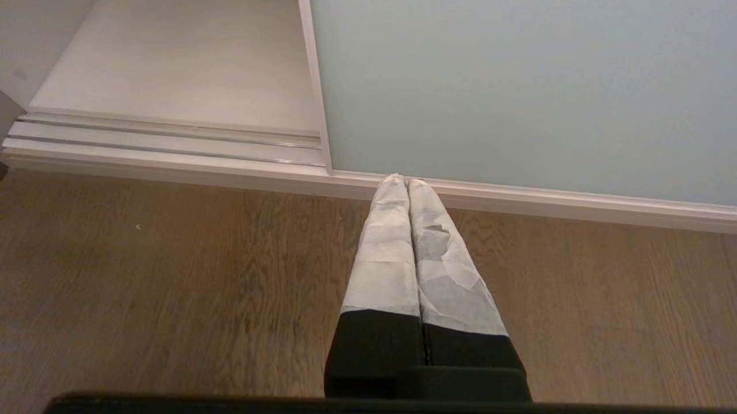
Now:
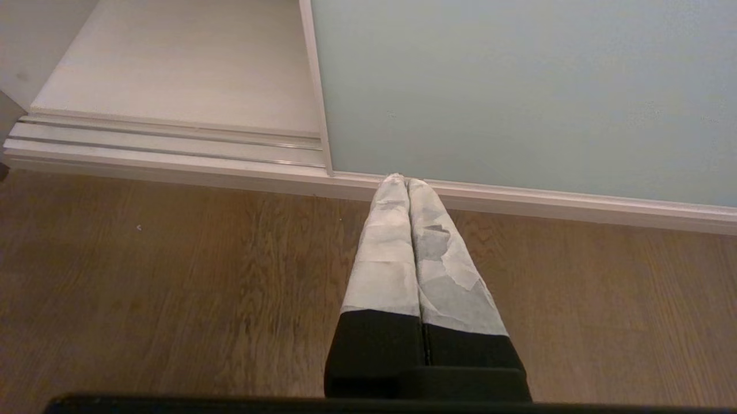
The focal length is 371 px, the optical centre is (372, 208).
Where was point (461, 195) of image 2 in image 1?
[462, 194]
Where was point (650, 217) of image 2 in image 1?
[652, 215]
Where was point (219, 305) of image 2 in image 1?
[218, 304]
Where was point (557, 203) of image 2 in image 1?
[558, 202]
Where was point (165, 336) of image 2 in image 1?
[165, 335]
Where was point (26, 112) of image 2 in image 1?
[25, 111]
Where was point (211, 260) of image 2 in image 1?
[210, 259]
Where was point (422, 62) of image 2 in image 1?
[423, 61]
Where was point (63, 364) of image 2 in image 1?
[62, 363]
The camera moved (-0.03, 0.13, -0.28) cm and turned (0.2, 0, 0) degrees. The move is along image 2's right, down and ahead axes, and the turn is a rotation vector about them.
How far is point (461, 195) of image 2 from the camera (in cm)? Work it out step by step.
Match in image 1: (462, 194)
Lens distortion: small
Corrected for the turn = (462, 194) rotated by (-0.2, 0, 0) degrees = (462, 195)
Parallax in x = 462 − 461 = 1 px, too small to triangulate
Estimated depth ≈ 76.0 cm
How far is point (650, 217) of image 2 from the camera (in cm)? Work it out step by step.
Match in image 1: (652, 215)
Lens distortion: small
Corrected for the turn = (652, 215) rotated by (-0.2, 0, 0) degrees = (652, 216)
Parallax in x = 652 − 650 = 2 px, too small to triangulate
Estimated depth ≈ 78.0 cm
